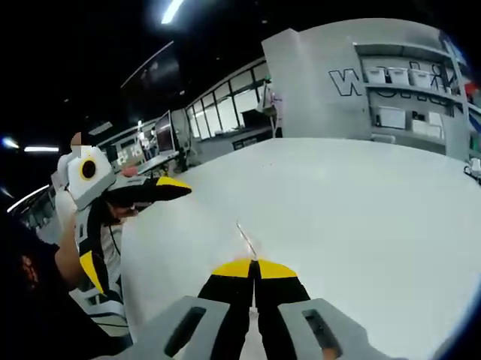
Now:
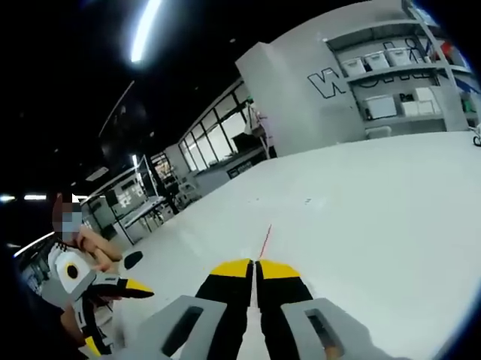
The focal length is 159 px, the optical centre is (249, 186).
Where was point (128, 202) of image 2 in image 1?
[124, 161]
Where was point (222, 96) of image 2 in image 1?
[240, 71]
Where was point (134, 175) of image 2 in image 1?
[135, 134]
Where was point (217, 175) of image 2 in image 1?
[221, 144]
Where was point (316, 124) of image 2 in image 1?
[327, 117]
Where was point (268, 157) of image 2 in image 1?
[274, 137]
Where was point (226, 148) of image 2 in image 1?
[234, 121]
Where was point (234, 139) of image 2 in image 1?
[243, 113]
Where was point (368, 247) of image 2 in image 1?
[359, 206]
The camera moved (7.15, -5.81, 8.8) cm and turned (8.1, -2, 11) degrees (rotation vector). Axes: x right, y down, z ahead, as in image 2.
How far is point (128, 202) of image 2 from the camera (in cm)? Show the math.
Same point in image 1: (124, 161)
Lens distortion: too large to triangulate
Estimated depth ≈ 388.7 cm
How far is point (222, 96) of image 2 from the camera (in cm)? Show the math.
Same point in image 1: (240, 71)
Lens distortion: too large to triangulate
Estimated depth ≈ 370.2 cm
